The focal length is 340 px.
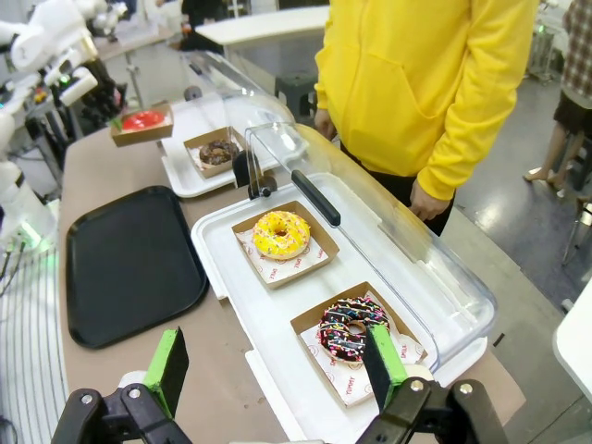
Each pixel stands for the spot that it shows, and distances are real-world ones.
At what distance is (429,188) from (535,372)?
1111 millimetres

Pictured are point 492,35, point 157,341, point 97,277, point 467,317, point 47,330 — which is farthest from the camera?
point 47,330

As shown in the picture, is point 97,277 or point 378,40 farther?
point 97,277

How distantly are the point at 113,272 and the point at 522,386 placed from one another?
1.42m

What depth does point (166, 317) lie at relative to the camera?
479 mm

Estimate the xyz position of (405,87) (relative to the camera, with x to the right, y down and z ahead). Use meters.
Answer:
(0.173, -0.224, 0.481)

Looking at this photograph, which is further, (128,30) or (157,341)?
(128,30)

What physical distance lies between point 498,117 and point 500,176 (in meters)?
1.86

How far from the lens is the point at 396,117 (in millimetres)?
535

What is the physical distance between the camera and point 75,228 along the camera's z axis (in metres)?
0.63

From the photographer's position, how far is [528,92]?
115.72 inches

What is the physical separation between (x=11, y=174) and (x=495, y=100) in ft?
3.56

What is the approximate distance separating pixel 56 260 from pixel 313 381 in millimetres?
788

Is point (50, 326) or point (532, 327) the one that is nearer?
point (50, 326)

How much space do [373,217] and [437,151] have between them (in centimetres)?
21.4

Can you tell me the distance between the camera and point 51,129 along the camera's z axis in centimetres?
189.0

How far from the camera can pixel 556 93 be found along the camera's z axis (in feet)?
9.87

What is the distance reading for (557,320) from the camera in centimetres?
117.7

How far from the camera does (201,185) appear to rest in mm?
698

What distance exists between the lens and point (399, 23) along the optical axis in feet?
1.39

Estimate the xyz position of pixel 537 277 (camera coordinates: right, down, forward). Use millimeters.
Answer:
(1207, 242, 1362)

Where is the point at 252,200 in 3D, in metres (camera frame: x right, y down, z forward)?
(-0.081, -0.053, 0.622)

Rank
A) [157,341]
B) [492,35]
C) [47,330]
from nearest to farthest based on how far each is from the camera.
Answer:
1. [492,35]
2. [157,341]
3. [47,330]
